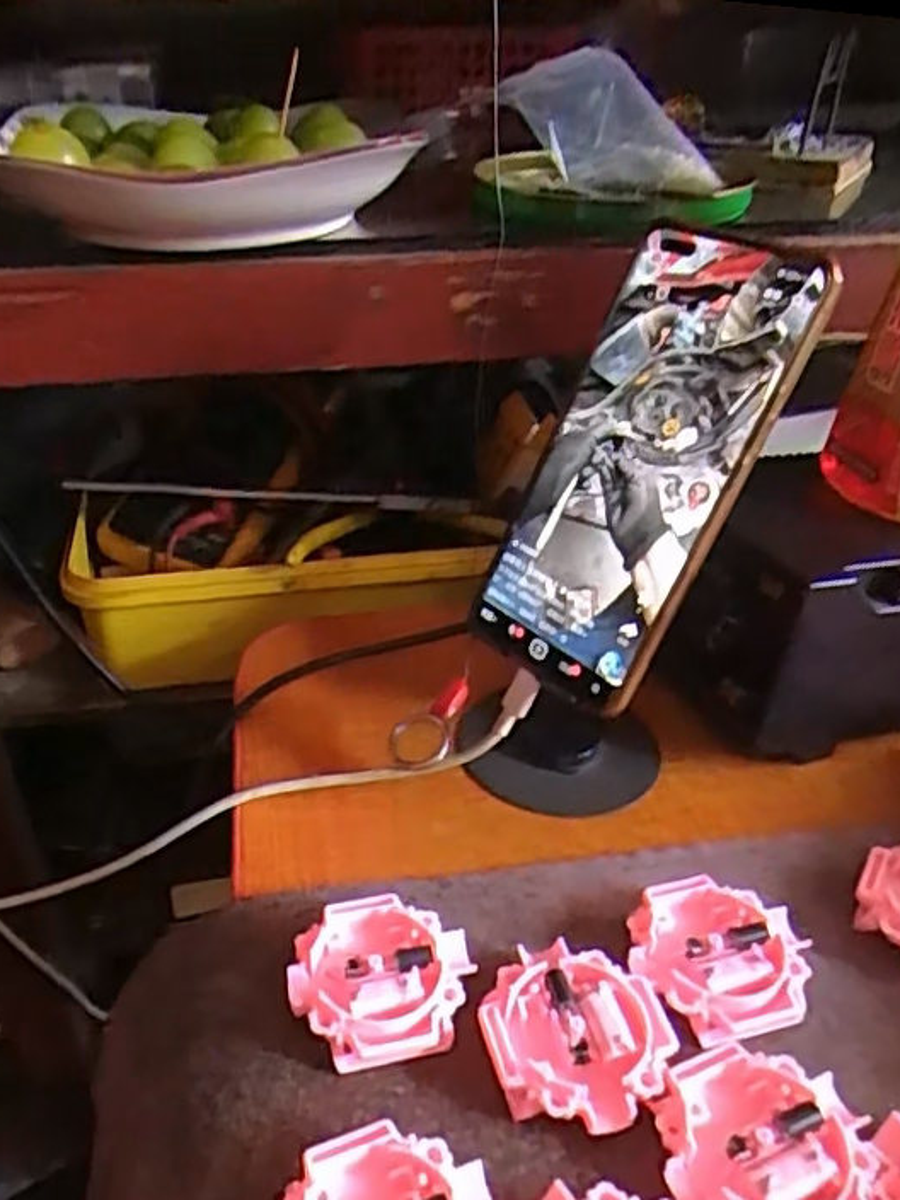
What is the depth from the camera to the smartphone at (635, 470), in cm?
33.9
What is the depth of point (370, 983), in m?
0.285
